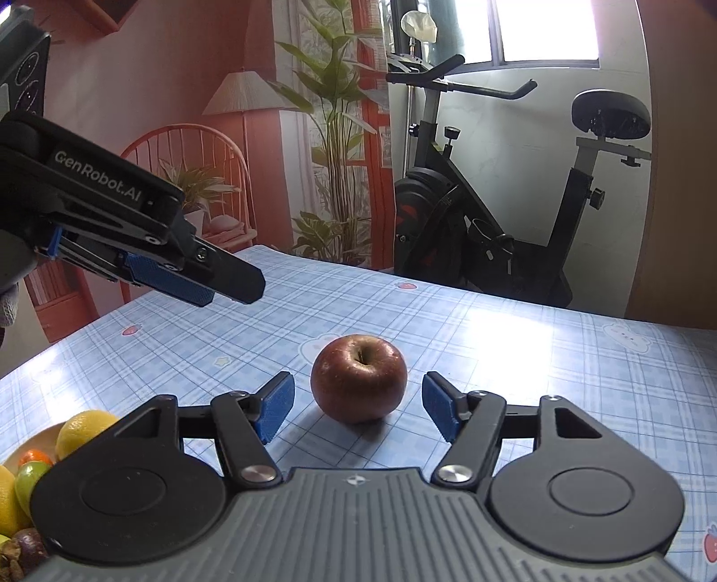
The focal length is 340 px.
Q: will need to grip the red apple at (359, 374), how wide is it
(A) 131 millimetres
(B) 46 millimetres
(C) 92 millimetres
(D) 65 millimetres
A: D
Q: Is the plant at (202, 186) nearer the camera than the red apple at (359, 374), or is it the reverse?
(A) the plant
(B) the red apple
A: B
